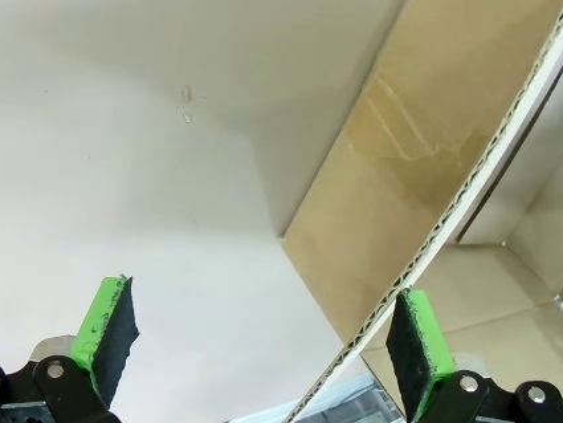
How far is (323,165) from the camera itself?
0.313 metres

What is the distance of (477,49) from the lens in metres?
0.211

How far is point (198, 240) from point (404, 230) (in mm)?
134

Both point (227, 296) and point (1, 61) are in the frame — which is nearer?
point (1, 61)

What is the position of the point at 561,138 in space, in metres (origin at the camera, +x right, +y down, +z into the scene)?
(0.286, -0.068, 0.427)

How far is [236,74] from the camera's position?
0.243 meters

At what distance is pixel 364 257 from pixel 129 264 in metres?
0.146

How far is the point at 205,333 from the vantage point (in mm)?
379

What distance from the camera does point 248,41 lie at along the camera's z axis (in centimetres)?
23.3

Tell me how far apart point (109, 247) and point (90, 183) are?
0.050m

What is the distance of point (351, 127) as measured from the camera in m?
0.291

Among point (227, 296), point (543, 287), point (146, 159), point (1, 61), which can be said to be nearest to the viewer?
point (1, 61)

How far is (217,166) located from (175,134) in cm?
3.7

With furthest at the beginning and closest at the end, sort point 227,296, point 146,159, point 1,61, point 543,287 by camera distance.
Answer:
point 543,287, point 227,296, point 146,159, point 1,61

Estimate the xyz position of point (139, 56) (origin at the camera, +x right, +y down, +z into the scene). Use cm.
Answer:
(-6.6, -7.3, 21.1)

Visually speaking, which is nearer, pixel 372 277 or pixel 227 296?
pixel 372 277

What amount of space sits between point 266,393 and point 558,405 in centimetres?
45.3

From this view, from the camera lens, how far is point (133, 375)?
1.237 feet

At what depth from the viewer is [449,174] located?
22.0cm

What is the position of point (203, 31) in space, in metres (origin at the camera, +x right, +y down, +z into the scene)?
(-0.037, -0.087, 0.218)

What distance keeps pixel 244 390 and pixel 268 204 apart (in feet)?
0.843

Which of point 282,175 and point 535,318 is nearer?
point 282,175

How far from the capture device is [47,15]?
0.177 meters
